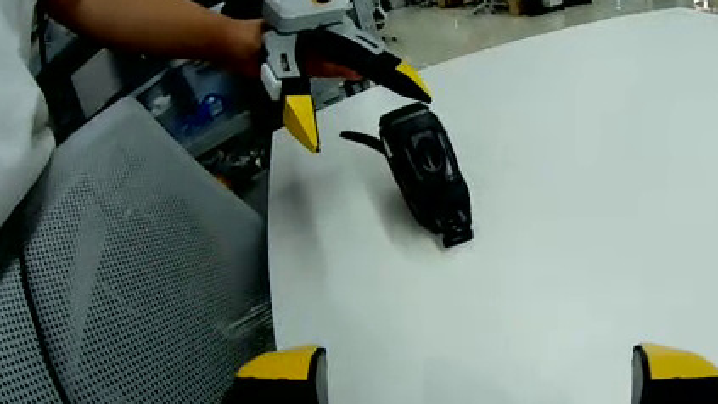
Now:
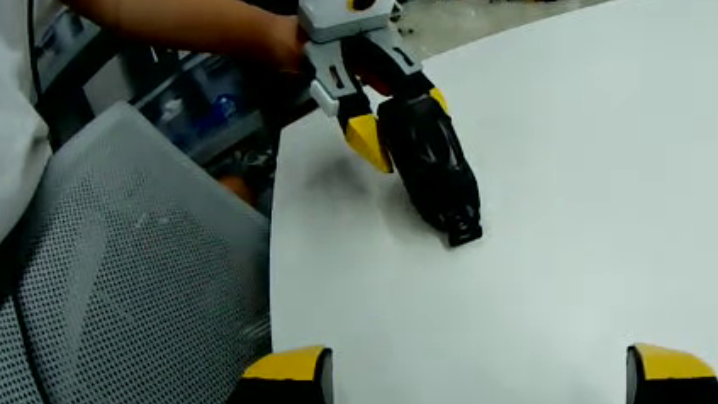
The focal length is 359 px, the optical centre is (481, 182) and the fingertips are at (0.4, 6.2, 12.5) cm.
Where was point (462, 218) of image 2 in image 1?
[454, 221]
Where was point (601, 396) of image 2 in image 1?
[590, 401]
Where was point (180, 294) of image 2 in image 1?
[179, 288]
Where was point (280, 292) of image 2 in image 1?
[277, 290]
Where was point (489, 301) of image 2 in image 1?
[481, 298]
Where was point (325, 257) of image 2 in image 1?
[321, 255]
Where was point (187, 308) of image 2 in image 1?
[187, 301]
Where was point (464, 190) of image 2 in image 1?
[458, 198]
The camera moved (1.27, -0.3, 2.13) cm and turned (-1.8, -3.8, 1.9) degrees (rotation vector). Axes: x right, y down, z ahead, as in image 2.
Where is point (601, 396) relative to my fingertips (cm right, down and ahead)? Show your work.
Same point in image 1: (590, 401)
Lens distortion: too large to triangulate
Depth: about 13.9 cm
Right of the camera: about 5.6 cm
Down from the camera: about 9.9 cm
Offset = (right, down, depth) - fingertips = (5.6, 9.9, 13.9) - (0.4, 6.2, 12.5) = (5.2, 3.7, 1.4) cm
Would closing now pinch that exact spot? no
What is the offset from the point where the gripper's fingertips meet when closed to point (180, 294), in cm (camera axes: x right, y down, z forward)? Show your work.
Same point in image 1: (179, 288)
Lens distortion: too large to triangulate
Depth: about 17.5 cm
Right of the camera: about -20.8 cm
Down from the camera: about 7.8 cm
Offset = (right, down, depth) - fingertips = (-20.8, 7.8, 17.5) - (0.4, 6.2, 12.5) = (-21.2, 1.6, 5.0) cm
Would closing now pinch that exact spot? no
